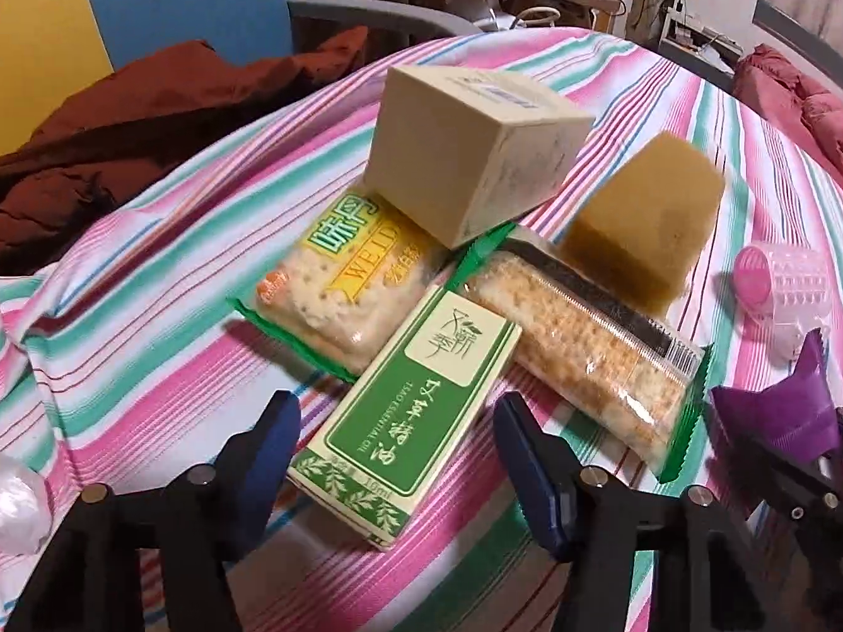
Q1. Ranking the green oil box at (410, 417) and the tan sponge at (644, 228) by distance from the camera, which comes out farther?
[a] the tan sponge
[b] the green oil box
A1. a

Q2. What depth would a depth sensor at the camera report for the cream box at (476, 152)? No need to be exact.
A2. 4 in

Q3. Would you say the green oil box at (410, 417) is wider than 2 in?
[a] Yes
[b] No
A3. b

